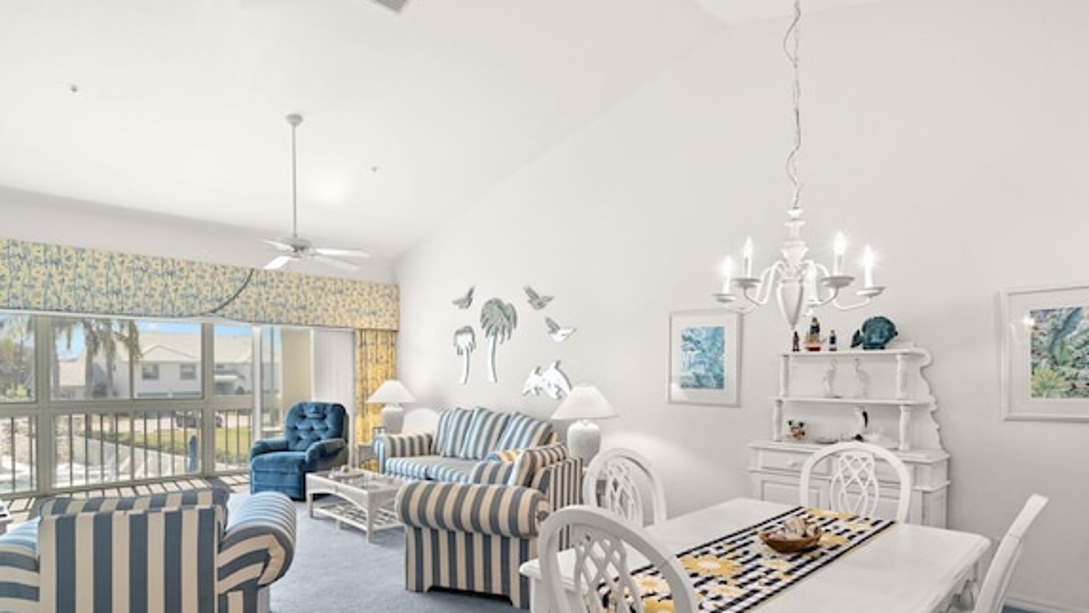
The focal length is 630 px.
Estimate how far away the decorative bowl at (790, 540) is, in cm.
197.1
